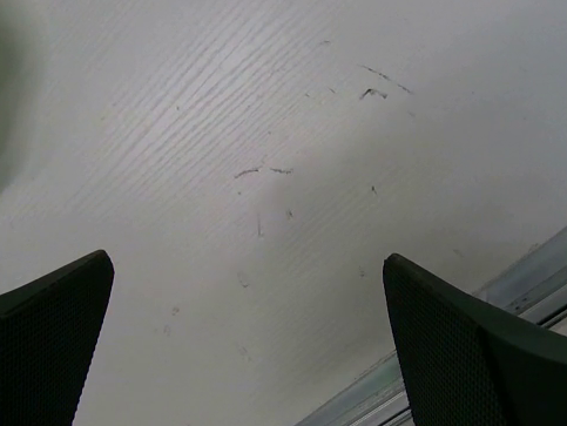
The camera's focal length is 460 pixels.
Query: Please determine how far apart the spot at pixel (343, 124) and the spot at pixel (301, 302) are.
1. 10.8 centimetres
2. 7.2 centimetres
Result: 1
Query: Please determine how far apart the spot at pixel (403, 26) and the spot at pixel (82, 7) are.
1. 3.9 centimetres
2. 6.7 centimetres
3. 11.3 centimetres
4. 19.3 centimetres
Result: 4
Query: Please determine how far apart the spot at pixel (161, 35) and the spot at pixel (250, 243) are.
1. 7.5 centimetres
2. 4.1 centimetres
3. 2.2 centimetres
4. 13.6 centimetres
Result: 4
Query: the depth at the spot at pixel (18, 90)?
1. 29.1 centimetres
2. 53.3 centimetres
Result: 1
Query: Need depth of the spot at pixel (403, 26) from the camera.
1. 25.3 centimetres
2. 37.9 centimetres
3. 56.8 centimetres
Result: 1
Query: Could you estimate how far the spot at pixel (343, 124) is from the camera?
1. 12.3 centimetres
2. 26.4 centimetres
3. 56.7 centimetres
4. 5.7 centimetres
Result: 2
